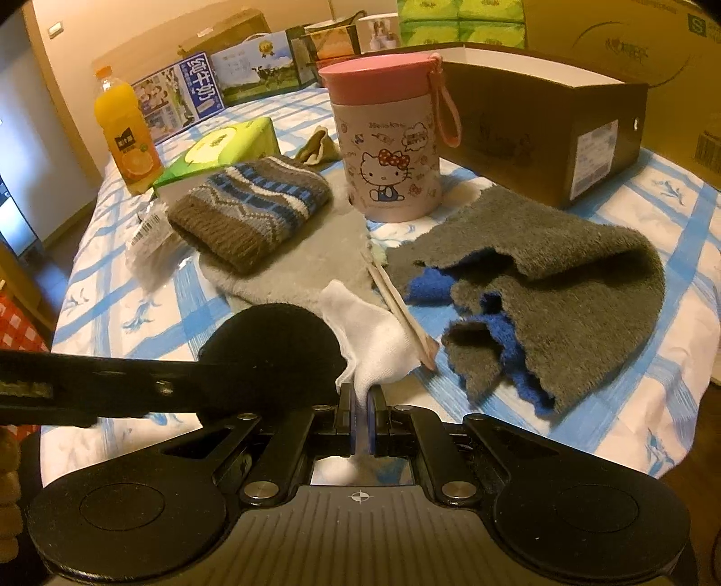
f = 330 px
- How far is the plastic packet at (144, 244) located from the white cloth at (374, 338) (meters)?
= 0.258
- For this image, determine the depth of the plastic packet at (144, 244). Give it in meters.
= 0.273
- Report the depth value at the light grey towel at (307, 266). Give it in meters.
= 0.240
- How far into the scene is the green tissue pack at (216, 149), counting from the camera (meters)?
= 0.292
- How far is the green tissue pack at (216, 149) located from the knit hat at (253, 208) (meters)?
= 0.119
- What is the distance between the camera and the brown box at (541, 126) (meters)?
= 0.217
